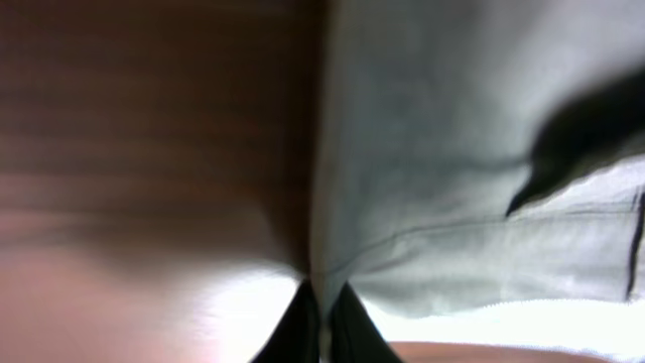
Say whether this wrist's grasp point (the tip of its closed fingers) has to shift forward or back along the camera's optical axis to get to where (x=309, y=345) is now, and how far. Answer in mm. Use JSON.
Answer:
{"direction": "back", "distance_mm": 32}

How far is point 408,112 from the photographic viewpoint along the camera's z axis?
9.8 cm

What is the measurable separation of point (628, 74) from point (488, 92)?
0.145ft

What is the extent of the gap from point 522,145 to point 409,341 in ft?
0.280

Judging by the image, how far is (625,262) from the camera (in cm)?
13.0

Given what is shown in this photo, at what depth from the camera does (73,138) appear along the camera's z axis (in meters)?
0.078

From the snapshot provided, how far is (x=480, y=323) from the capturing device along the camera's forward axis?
0.441 ft

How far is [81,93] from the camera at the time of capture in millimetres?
75

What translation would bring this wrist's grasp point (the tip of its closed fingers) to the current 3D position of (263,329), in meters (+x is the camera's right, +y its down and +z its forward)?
(-0.020, 0.017, 0.017)

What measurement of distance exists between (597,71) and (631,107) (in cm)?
1.8

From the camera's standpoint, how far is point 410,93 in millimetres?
96

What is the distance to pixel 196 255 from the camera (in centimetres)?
9.6

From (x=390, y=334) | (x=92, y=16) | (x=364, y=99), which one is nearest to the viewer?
(x=92, y=16)

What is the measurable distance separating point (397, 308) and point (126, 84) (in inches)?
4.46

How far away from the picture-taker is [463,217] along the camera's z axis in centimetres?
11.6

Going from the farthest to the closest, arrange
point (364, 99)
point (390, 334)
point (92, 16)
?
point (390, 334) → point (364, 99) → point (92, 16)

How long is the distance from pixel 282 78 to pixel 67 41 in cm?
4.8

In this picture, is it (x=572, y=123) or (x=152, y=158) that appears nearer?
(x=152, y=158)

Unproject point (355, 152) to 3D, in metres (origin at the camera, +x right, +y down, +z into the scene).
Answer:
(0.009, -0.009, 0.099)

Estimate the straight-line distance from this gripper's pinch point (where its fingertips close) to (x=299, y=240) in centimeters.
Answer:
1.8

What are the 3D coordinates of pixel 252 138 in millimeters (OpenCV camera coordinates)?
(-19, -12, 87)

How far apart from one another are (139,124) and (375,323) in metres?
0.104

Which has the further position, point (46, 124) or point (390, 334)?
point (390, 334)

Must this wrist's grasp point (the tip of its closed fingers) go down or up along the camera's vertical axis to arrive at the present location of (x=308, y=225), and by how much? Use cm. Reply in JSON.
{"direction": "up", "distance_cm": 2.0}

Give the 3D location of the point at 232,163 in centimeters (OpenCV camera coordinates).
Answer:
(-2.5, -0.5, 8.9)

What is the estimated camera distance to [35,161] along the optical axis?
77 mm

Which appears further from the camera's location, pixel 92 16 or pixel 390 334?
pixel 390 334
